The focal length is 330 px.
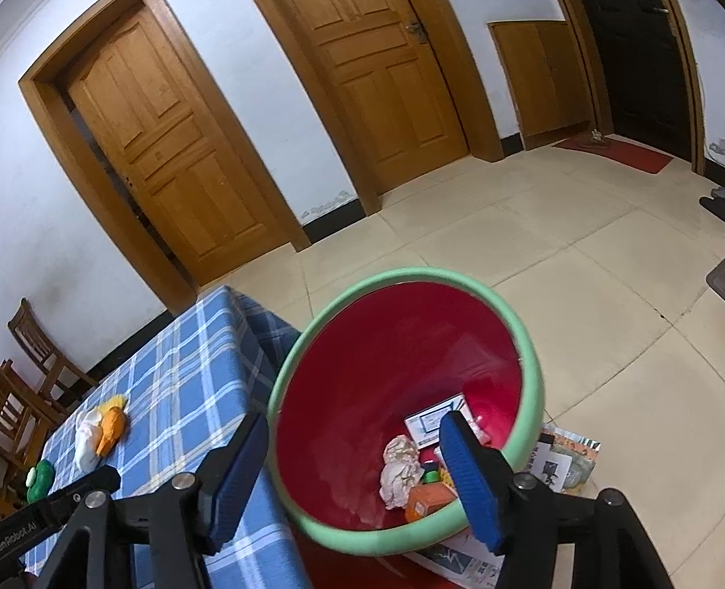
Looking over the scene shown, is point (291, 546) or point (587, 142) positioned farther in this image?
point (587, 142)

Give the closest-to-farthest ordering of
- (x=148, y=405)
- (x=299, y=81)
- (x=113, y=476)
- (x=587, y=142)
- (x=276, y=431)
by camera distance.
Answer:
1. (x=113, y=476)
2. (x=276, y=431)
3. (x=148, y=405)
4. (x=299, y=81)
5. (x=587, y=142)

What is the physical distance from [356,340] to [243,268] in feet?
6.138

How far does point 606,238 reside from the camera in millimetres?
985

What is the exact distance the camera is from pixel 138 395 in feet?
1.115

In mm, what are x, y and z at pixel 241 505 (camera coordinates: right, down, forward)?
(-36, 61, 77)

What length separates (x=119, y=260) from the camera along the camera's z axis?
60.95 inches

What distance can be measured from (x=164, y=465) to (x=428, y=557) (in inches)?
13.23

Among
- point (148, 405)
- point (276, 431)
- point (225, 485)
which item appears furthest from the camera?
point (148, 405)

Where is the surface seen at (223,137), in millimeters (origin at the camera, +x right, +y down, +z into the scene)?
(-755, -896, 1559)

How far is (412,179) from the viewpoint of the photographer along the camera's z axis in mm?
2040

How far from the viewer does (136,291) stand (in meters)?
1.679

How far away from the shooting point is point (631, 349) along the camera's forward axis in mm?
644

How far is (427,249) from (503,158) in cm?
104.9

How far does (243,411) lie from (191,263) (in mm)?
2090

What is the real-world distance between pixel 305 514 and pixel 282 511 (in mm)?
25

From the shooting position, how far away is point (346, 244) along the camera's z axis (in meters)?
1.679

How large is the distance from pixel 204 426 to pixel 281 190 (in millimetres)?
1580

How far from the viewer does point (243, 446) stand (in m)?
0.091

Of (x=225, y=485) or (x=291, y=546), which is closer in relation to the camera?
(x=225, y=485)

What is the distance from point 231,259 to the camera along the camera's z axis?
2.045 m

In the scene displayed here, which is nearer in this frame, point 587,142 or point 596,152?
point 596,152

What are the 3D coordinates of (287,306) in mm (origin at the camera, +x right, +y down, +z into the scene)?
(-340, 52, 1460)
